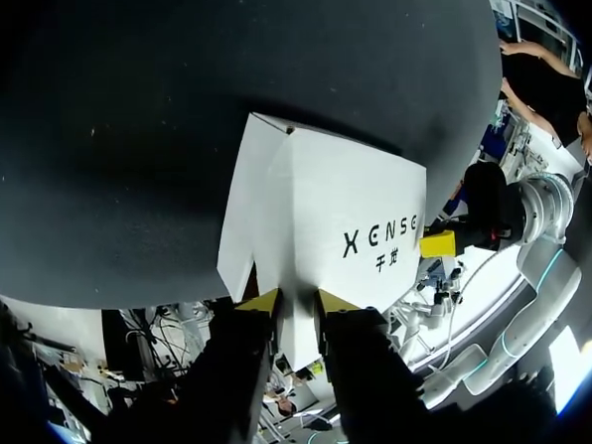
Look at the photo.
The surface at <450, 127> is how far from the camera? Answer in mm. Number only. 251
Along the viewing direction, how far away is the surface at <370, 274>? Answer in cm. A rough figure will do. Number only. 14
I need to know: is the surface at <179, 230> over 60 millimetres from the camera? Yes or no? Yes.
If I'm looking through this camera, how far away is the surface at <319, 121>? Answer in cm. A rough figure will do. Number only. 14
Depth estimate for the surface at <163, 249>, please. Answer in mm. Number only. 142
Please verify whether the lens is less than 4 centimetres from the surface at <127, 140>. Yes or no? No.
